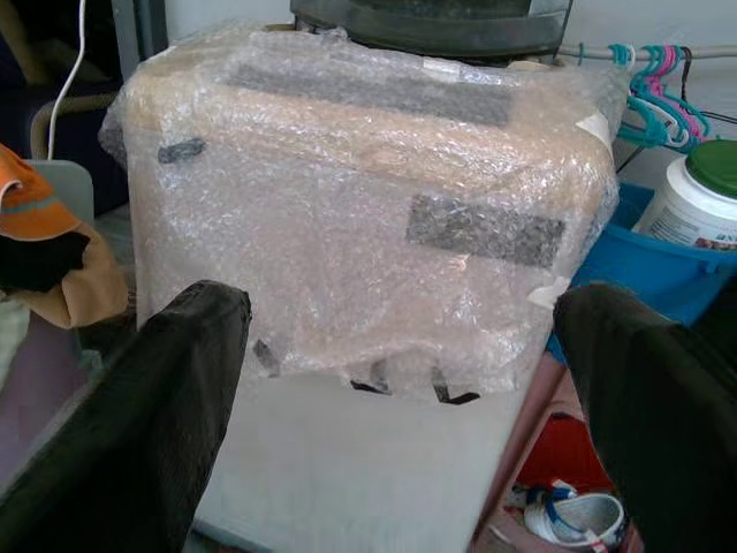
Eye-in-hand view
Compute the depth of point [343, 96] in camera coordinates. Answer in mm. 444
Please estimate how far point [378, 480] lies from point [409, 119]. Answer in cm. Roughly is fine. 48
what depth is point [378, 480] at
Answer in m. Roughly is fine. 0.65
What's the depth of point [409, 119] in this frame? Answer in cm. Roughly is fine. 44
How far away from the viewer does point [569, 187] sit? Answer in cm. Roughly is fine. 40
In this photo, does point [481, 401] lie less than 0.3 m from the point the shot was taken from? nope
